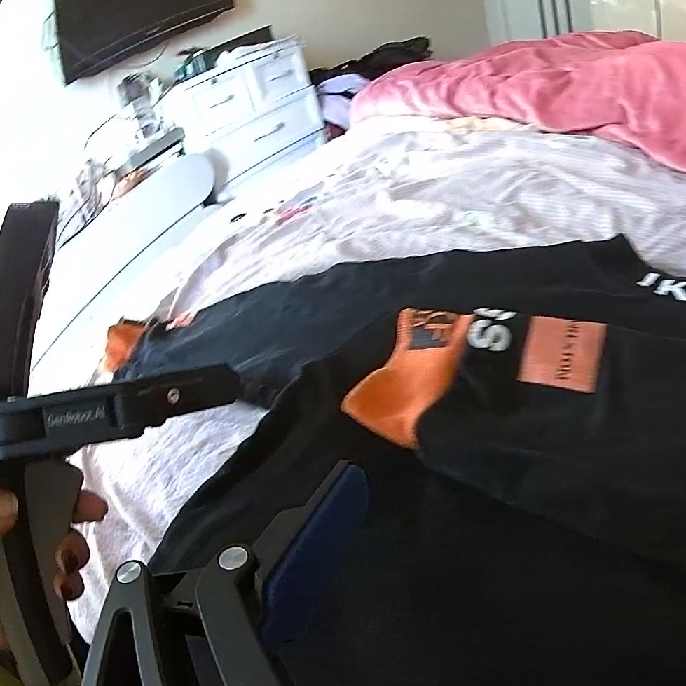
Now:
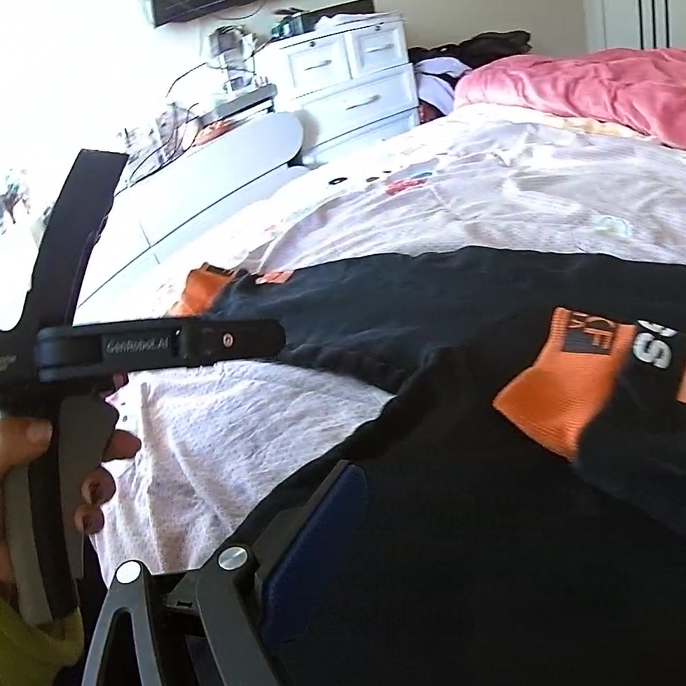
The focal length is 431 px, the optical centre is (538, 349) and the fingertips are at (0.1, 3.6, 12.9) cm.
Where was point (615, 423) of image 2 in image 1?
[454, 411]
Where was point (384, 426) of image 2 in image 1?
[258, 441]
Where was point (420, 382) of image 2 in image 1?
[287, 397]
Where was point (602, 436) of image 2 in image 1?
[441, 425]
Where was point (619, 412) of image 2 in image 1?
[457, 399]
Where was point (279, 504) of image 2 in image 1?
[190, 522]
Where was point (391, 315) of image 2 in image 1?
[273, 340]
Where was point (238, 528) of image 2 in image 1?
[157, 551]
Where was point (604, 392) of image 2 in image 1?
[443, 382]
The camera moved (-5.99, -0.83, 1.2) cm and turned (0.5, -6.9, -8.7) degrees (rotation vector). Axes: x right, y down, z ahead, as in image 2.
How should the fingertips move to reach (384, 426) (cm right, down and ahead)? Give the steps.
Match in image 1: (258, 441)
Lens distortion: too large to triangulate
Depth: about 21.0 cm
Right of the camera: about -8.0 cm
Down from the camera: about 4.0 cm
Offset = (right, down, depth) - fingertips = (-8.0, 4.0, 21.0) - (0.1, 3.6, 12.9) = (-8.1, 0.4, 8.1) cm
If I closed now, would that point be between the fingertips? no
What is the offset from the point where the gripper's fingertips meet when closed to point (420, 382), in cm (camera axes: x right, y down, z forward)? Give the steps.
Match in image 1: (287, 397)
Lens distortion: too large to triangulate
Depth: about 23.0 cm
Right of the camera: about -6.5 cm
Down from the camera: about 1.8 cm
Offset = (right, down, depth) - fingertips = (-6.5, 1.8, 23.0) - (0.1, 3.6, 12.9) = (-6.6, -1.8, 10.1) cm
If I closed now, would that point be between the fingertips? no
